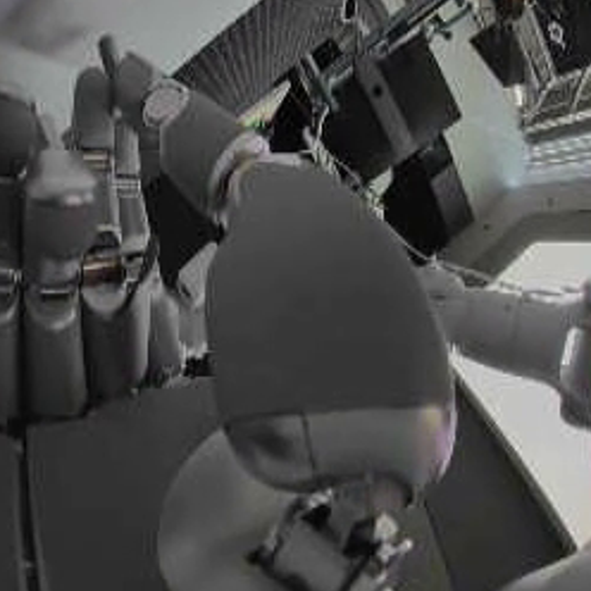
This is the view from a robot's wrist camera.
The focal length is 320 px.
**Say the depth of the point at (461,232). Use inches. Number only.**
126.8

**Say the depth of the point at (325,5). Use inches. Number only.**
13.5

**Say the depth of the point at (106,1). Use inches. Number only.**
3.4

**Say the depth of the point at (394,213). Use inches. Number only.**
122.9

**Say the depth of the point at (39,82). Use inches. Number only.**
3.8

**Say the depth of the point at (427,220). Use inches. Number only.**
124.6

